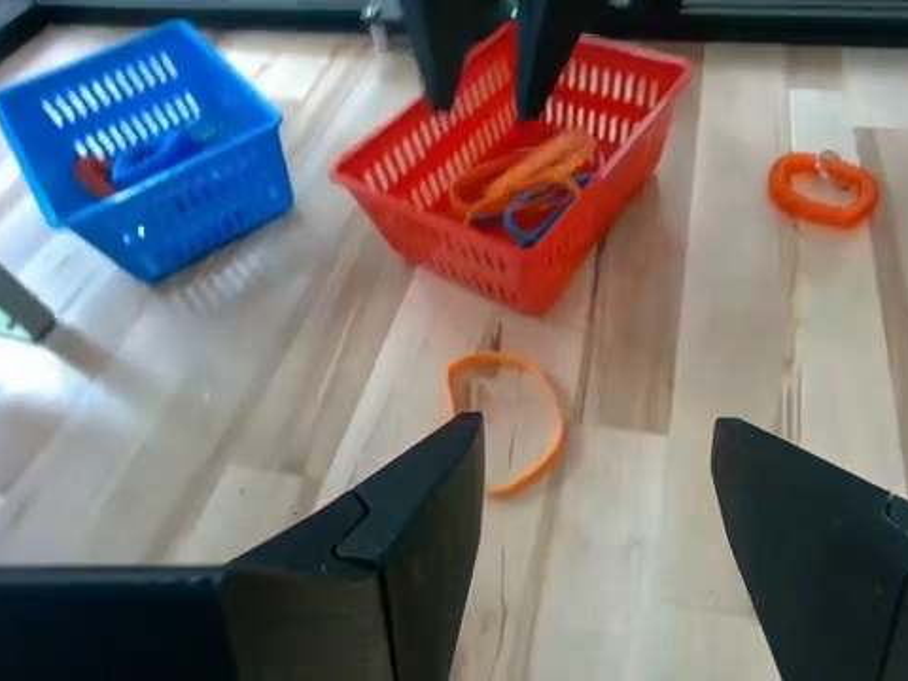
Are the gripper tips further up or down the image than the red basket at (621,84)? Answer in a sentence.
In the image, the gripper tips appear further down.
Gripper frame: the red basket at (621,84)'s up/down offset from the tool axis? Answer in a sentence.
Moving 7.5 centimetres up aligns it.
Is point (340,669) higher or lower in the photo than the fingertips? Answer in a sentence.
In the photo, point (340,669) appears lower than the fingertips.
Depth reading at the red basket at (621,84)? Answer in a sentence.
The depth is 32.4 centimetres.
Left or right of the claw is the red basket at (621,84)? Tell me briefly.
The red basket at (621,84)? right.
